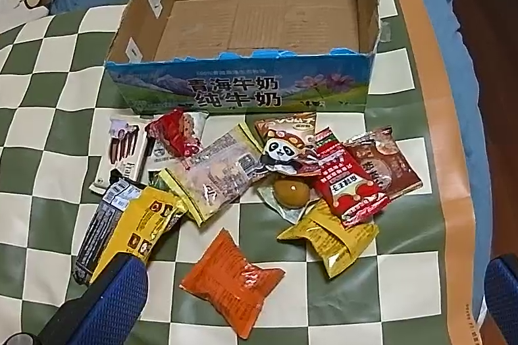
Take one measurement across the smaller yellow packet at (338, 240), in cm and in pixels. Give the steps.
Real size ≈ 8.1 cm
Edge pixels: (302, 213), (360, 257)
Size in the image = √((360 − 302)² + (257 − 213)²) = 73 px
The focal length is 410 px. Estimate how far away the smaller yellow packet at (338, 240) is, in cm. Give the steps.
Depth = focal length × real size ÷ size in the image = 410 × 8.1 ÷ 73 = 45.5 cm
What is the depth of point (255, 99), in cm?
52.3
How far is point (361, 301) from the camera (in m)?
0.420
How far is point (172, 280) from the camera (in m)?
0.436
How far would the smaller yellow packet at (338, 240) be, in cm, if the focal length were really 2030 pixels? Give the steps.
Depth = focal length × real size ÷ size in the image = 2030 × 8.1 ÷ 73 = 225.2 cm
